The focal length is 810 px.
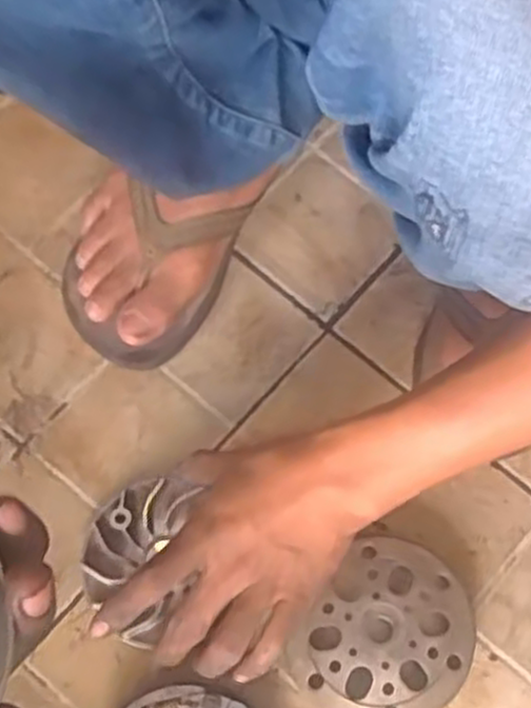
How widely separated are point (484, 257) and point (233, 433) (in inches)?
14.64

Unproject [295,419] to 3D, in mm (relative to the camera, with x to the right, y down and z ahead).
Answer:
(21, 47, 568)

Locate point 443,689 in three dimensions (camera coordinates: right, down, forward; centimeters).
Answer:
(10.6, 20.1, 45.8)

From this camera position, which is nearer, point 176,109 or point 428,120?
point 428,120

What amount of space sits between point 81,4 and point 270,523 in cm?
26.0

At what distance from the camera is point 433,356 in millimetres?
544

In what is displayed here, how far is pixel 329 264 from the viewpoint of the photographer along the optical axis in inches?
23.89

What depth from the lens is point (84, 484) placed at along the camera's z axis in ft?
1.82

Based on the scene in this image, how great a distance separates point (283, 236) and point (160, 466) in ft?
0.63

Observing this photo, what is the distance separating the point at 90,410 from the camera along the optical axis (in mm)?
576

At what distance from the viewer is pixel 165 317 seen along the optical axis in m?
0.57

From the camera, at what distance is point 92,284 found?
0.58 metres

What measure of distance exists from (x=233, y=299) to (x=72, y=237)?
125 mm

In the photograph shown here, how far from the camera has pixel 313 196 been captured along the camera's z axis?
626 mm

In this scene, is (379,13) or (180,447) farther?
(180,447)

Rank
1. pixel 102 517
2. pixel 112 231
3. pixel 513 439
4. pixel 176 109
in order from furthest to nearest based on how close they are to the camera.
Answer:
pixel 112 231
pixel 102 517
pixel 176 109
pixel 513 439

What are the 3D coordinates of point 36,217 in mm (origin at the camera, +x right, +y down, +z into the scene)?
(-163, -95, 630)

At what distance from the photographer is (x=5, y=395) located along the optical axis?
587mm

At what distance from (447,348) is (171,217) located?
204mm

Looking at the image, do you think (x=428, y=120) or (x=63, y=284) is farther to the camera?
(x=63, y=284)

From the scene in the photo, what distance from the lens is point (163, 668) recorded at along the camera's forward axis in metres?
0.49

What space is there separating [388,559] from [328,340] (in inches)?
6.67

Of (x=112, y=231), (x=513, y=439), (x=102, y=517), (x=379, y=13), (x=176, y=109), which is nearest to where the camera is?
(x=379, y=13)
